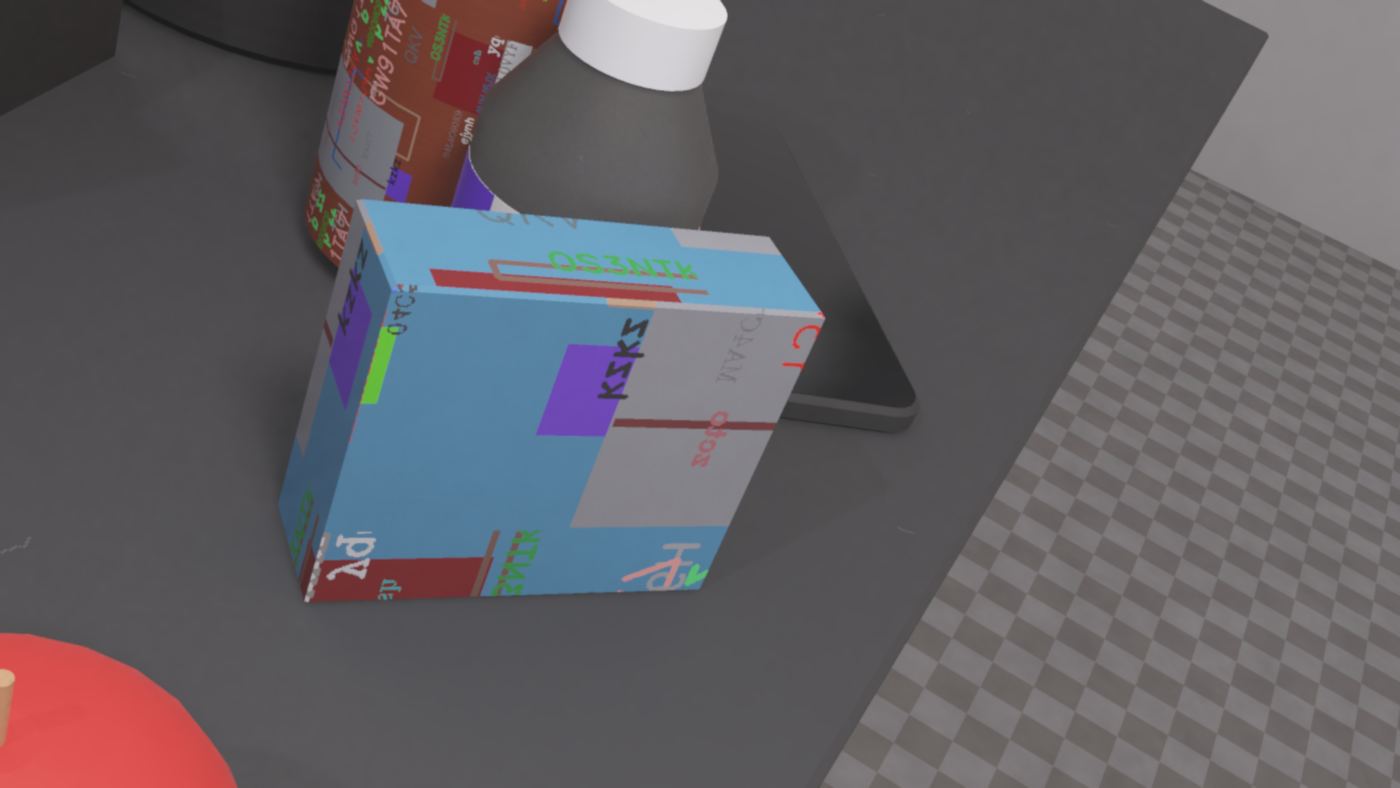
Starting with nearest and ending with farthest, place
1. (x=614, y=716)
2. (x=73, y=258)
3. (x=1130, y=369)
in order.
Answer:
(x=614, y=716)
(x=73, y=258)
(x=1130, y=369)

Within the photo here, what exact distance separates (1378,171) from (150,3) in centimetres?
306.3

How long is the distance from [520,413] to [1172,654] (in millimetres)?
1729

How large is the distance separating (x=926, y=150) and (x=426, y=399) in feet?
1.099

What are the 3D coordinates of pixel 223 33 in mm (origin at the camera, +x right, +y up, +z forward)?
(-133, 101, 451)

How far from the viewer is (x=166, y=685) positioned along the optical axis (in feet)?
0.896

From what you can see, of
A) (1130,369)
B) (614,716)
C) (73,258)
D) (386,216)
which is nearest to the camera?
(386,216)

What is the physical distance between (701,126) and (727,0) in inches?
12.82

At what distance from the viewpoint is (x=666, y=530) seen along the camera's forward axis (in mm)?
323

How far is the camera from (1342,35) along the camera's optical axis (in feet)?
9.967

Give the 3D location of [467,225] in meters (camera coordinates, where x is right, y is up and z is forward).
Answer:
(-0.041, 0.029, 0.282)

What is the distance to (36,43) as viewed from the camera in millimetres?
394

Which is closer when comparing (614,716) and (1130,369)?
(614,716)

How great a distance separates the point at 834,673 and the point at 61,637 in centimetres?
15.0

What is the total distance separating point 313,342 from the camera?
1.191 feet

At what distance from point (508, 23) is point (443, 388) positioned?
0.097 m

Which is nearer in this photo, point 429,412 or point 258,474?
point 429,412

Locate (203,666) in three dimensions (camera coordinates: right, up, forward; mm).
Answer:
(-86, -47, 279)

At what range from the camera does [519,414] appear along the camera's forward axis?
28.8 centimetres

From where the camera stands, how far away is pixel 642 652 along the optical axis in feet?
1.047

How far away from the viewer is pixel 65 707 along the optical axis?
188 mm

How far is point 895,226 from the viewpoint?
51.5 centimetres
